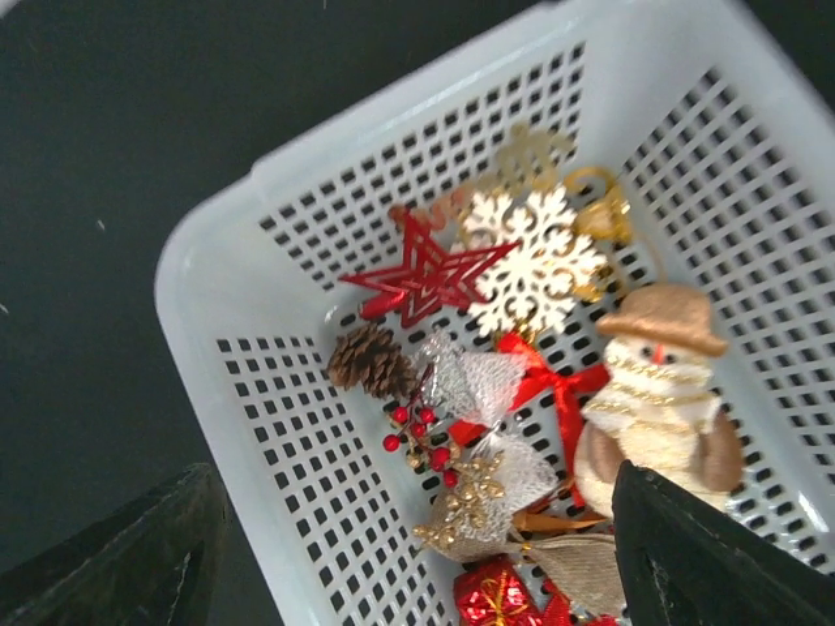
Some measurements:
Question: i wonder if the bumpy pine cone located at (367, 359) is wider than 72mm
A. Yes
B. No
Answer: B

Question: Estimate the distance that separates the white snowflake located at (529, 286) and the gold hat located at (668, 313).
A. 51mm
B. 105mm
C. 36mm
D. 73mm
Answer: D

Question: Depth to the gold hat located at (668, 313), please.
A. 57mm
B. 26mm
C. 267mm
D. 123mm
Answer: C

